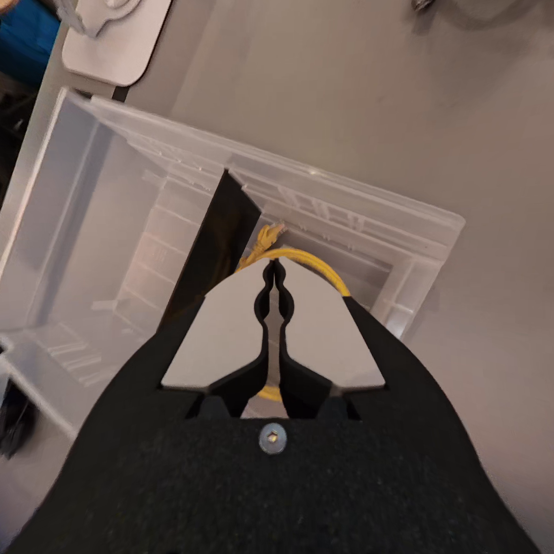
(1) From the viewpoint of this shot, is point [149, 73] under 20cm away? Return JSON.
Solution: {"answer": false}
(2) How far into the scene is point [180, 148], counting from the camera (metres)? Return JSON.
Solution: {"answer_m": 0.168}
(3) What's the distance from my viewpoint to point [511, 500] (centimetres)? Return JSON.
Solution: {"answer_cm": 16.4}
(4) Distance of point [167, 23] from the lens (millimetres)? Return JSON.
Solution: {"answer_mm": 279}
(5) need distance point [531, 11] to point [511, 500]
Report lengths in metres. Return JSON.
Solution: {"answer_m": 0.355}
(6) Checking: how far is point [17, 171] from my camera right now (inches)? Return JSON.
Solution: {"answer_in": 14.0}
